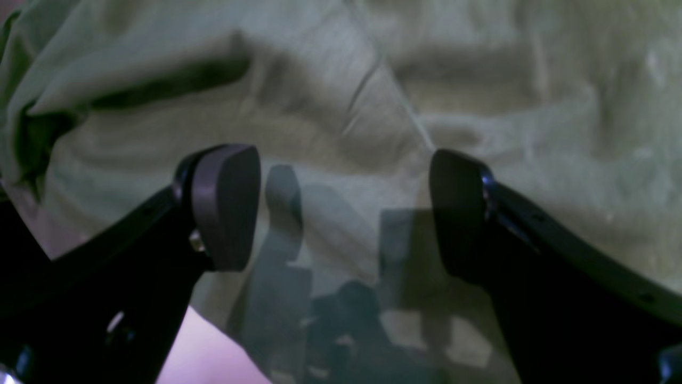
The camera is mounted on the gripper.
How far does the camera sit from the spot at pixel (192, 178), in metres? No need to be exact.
~0.07 metres.
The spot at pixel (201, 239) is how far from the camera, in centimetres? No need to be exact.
~7 centimetres.
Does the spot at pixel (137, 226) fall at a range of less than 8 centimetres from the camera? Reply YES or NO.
YES.
